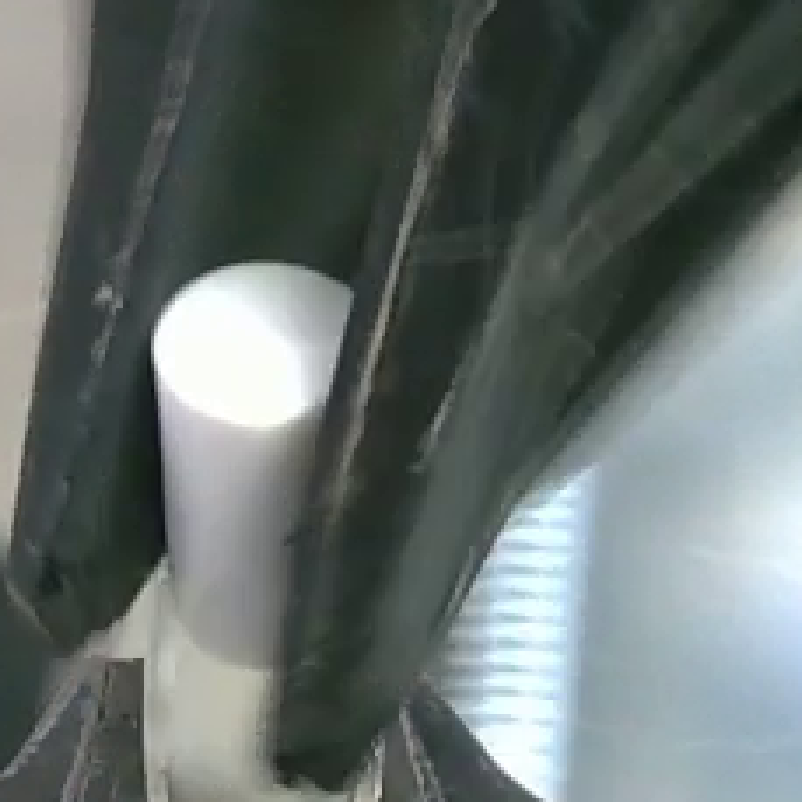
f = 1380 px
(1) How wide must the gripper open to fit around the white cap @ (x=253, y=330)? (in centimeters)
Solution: I'd put it at 1.0 cm.
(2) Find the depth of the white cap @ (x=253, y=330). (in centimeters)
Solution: Roughly 9.6 cm.
